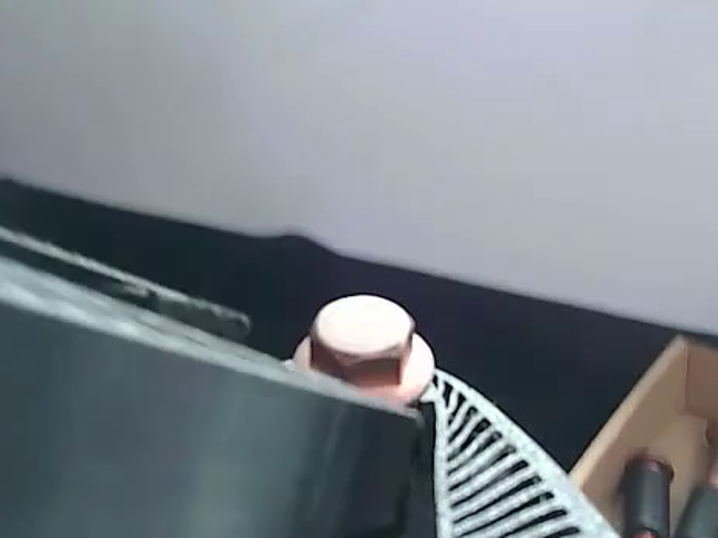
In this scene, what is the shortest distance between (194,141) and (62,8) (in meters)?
0.167

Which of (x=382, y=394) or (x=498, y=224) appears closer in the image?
(x=382, y=394)

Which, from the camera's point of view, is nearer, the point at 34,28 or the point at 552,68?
the point at 552,68

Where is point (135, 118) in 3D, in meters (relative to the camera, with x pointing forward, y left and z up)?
(0.636, 0.200, 0.135)

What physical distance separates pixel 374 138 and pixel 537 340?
19.6 cm

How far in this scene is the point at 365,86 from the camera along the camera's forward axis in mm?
528

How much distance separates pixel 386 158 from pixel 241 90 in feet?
0.449

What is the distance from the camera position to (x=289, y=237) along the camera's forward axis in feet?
2.017

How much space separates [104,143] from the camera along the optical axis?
0.667m

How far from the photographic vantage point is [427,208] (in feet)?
1.773

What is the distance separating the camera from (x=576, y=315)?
501mm

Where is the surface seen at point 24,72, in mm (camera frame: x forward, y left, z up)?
(683, 320, 188)

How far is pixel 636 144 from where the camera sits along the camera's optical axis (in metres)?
0.453

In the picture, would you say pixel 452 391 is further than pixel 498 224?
No

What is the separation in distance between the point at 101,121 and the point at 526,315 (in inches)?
16.76

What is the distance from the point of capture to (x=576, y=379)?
429 millimetres

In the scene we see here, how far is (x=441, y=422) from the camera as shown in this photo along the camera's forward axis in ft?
0.358

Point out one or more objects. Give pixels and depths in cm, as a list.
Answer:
- bolt [362, 343]: 11.7 cm
